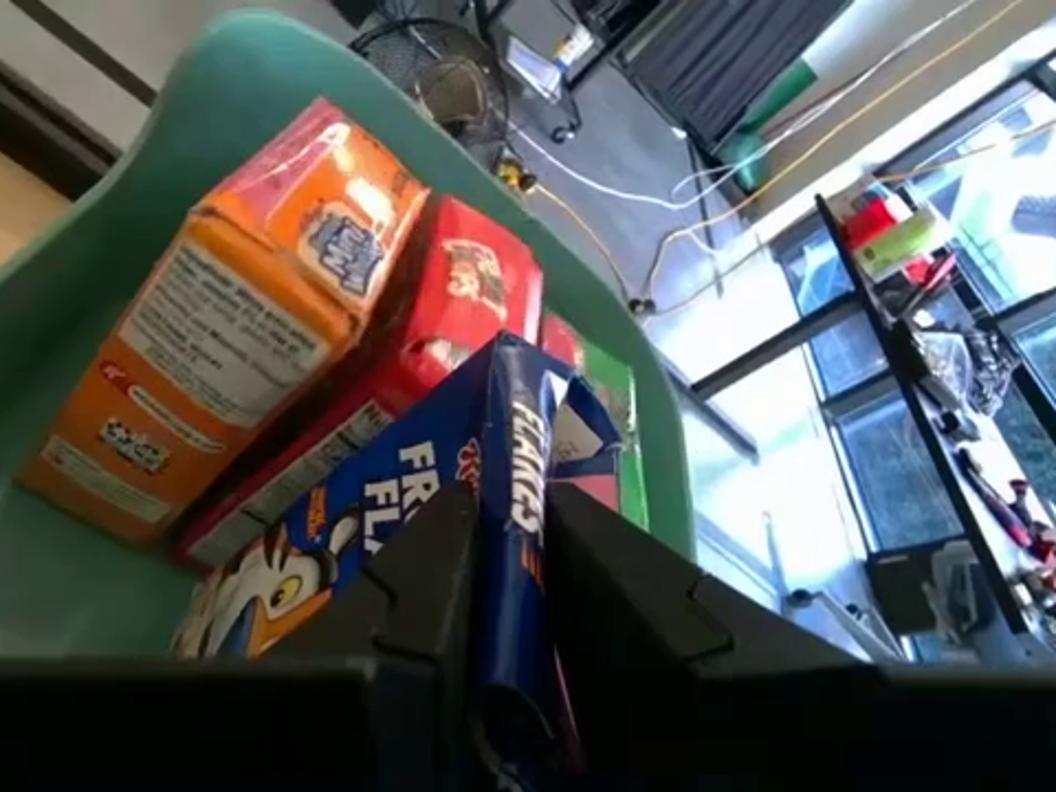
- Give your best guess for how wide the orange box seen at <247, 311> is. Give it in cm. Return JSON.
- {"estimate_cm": 3.9}
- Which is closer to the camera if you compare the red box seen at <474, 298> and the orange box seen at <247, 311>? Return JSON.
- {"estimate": "orange box"}
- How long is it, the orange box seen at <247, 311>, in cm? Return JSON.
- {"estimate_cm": 13.2}
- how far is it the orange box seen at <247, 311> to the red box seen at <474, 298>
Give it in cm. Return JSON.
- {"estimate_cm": 5.2}
